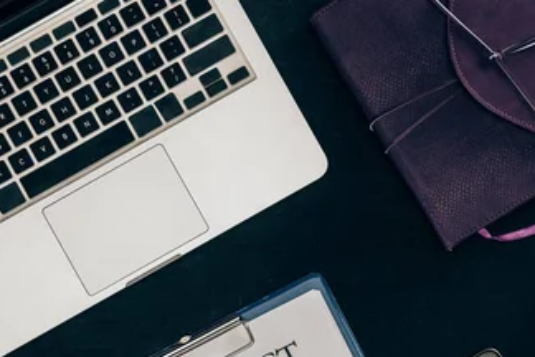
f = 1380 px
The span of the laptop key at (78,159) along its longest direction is 4 inches.
